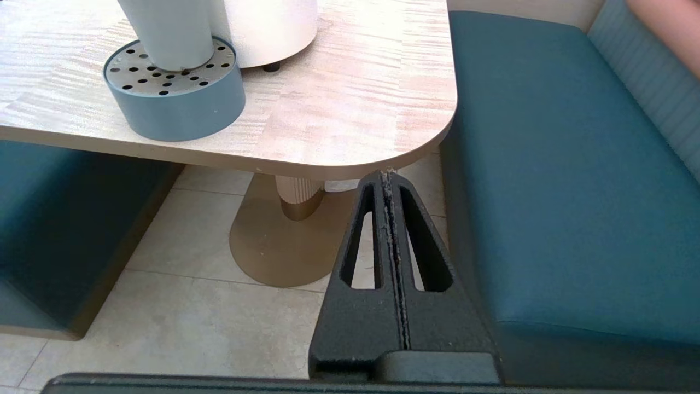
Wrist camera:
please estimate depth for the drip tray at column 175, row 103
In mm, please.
308 mm or so.
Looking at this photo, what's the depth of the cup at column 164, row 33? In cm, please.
That's 30 cm.
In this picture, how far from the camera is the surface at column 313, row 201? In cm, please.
Roughly 117 cm from the viewpoint.
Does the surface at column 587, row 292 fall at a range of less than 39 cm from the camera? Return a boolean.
False
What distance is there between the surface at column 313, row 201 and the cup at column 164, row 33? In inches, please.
About 35 in apart.
